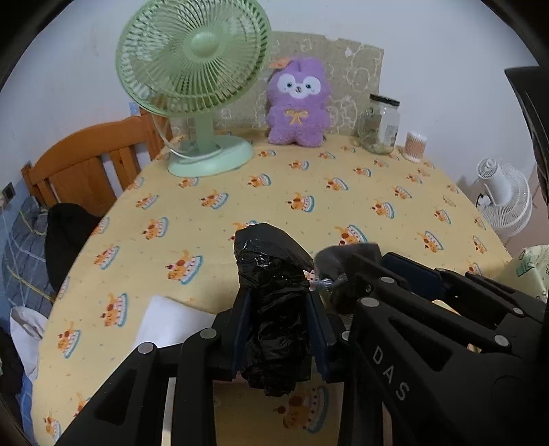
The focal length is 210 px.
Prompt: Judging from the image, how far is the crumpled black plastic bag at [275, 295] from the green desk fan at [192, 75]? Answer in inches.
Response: About 10.2 inches apart.

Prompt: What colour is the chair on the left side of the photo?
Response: The chair is an orange-brown wood colour.

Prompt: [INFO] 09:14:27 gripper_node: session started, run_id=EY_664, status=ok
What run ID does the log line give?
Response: EY_664

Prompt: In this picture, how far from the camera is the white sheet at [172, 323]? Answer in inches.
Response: Maybe 4.6 inches.

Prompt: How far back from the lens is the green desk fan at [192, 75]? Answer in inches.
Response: That's 7.2 inches.

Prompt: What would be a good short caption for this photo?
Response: A robot gripper reaches over a table with a patterned cloth, with household items along the far edge.

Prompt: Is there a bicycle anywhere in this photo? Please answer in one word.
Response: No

